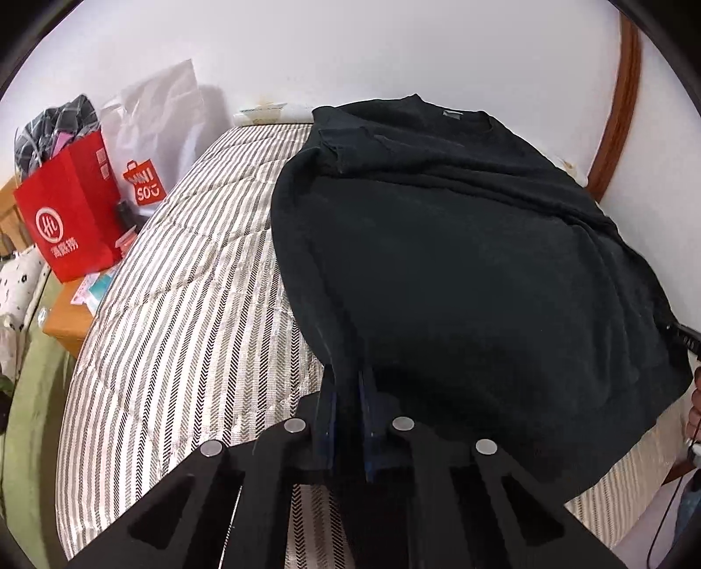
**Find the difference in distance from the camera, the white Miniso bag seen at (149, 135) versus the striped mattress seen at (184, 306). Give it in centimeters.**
Roughly 14.4 cm

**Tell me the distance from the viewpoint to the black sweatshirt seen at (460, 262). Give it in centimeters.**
Roughly 17.0 cm

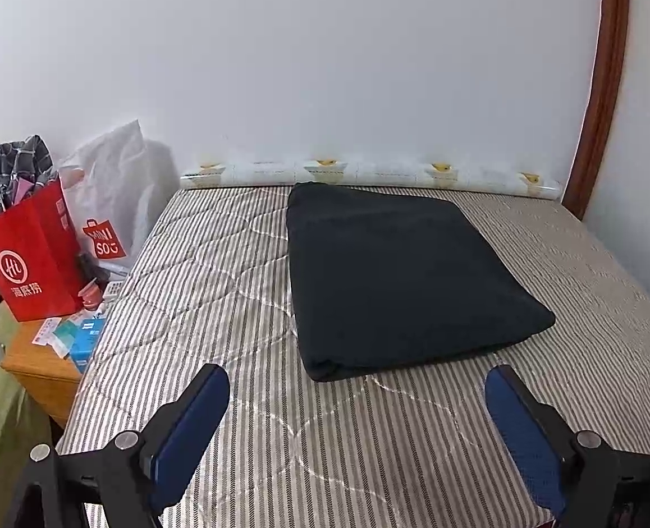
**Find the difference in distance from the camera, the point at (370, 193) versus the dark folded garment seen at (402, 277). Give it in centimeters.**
Roughly 17.1 cm

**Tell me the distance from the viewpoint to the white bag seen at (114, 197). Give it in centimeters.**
Roughly 57.0 cm

